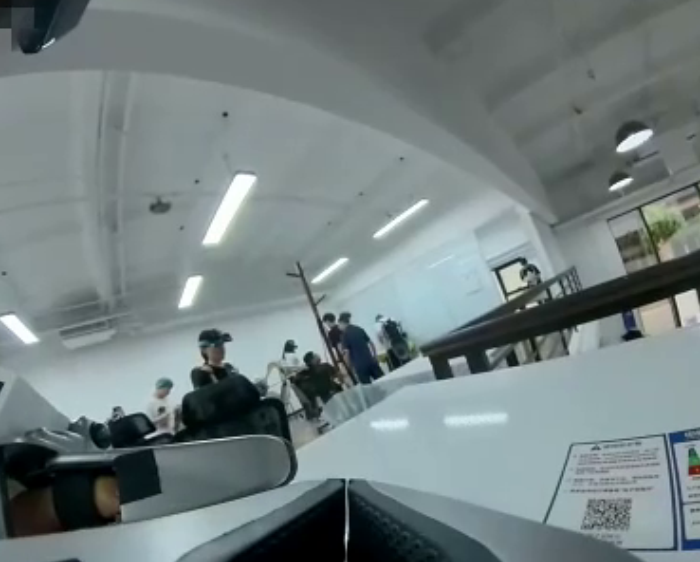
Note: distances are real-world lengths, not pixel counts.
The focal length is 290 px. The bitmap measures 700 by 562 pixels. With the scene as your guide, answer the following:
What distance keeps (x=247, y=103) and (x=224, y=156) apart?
70.1 centimetres

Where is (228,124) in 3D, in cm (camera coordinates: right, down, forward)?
(-120.0, -160.3, 269.3)

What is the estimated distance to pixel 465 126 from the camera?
212.0 cm

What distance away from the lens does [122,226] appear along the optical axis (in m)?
3.08

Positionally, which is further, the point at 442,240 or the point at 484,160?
the point at 442,240

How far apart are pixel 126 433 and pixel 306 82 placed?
2.22m

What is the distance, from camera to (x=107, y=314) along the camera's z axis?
4.07 m

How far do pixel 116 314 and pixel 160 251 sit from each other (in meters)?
1.51

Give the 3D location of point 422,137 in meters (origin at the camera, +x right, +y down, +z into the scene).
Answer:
(0.440, -0.909, 1.736)

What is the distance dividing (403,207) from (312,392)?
3360 mm

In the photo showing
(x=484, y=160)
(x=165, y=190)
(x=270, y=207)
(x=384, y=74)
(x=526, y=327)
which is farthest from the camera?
(x=270, y=207)

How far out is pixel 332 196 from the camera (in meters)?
4.49

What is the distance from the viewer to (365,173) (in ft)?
13.95

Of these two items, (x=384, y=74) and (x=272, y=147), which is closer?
(x=384, y=74)

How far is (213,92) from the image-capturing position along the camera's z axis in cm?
228.9

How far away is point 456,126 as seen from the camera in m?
1.93

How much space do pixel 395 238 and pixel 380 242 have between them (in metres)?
0.29

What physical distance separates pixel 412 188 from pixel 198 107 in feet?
11.38

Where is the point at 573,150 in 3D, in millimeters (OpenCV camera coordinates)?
(3432, -2187, 3751)

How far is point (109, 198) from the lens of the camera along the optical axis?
100.94 inches

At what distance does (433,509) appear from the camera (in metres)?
0.07

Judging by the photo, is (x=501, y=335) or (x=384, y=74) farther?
(x=384, y=74)

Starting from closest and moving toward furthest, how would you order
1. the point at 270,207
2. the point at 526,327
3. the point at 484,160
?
the point at 526,327
the point at 484,160
the point at 270,207
